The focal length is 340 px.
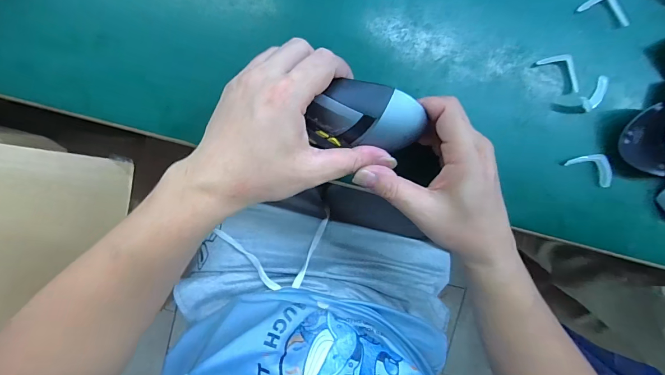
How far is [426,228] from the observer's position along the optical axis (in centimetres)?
26.7

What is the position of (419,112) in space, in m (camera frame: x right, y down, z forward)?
(0.065, -0.056, 0.252)

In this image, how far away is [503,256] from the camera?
265mm

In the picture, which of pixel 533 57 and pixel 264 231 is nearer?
pixel 533 57

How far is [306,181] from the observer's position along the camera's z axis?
0.801ft

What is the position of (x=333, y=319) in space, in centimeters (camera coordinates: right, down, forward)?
(0.1, 13.7, 34.9)

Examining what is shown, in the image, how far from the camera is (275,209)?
18.88 inches

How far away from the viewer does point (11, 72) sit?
310mm

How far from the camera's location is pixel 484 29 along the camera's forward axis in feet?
1.03

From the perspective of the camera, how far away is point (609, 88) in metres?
0.32

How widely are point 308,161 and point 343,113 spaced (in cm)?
4.4

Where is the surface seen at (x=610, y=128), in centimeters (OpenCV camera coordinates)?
(26.6, -5.6, 32.2)

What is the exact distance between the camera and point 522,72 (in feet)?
1.04

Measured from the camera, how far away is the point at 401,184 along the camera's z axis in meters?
0.26

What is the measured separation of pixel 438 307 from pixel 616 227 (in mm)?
237

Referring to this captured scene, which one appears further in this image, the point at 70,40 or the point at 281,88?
the point at 70,40

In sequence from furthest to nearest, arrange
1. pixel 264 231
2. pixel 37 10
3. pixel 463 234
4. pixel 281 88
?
pixel 264 231 > pixel 37 10 > pixel 463 234 > pixel 281 88

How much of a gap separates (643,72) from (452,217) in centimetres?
25.5

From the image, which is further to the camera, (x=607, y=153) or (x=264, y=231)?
(x=264, y=231)

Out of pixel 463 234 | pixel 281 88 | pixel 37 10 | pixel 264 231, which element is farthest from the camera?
pixel 264 231

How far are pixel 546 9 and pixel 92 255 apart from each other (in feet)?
1.43

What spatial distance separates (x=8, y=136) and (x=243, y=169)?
30.1cm

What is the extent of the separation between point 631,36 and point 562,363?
0.31 m
